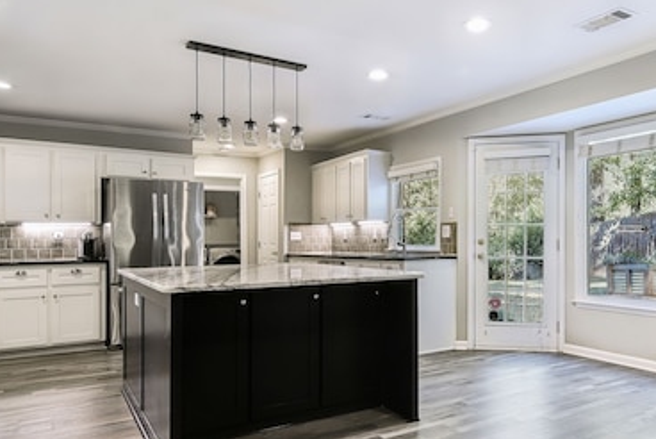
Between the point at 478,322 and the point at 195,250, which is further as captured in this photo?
the point at 195,250

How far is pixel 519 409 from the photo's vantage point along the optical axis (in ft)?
10.7

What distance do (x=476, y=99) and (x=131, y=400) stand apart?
3833 mm

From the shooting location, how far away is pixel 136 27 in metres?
3.65

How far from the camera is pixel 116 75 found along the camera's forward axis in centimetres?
471

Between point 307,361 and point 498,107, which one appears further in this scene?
point 498,107

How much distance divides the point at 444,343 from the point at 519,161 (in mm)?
1929

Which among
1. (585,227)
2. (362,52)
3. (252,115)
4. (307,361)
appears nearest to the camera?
(307,361)

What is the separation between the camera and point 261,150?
8.47 meters

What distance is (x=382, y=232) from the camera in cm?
678

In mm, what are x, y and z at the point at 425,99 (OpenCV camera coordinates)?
(961, -1161, 5209)

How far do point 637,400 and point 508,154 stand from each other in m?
2.60

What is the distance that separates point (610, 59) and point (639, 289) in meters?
1.95

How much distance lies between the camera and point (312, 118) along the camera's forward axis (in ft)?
20.1

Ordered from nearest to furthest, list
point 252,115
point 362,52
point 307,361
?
point 307,361 → point 362,52 → point 252,115

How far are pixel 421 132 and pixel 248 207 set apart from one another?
367cm

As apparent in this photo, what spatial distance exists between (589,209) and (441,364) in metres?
1.96

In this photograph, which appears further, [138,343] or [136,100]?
[136,100]

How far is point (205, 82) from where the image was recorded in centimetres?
483

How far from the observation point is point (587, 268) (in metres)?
4.65

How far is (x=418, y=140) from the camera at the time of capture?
6.12m

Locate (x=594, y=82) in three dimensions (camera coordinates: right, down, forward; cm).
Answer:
(203, -104, 392)

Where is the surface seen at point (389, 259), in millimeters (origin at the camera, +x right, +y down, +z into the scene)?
(621, 392, 5234)
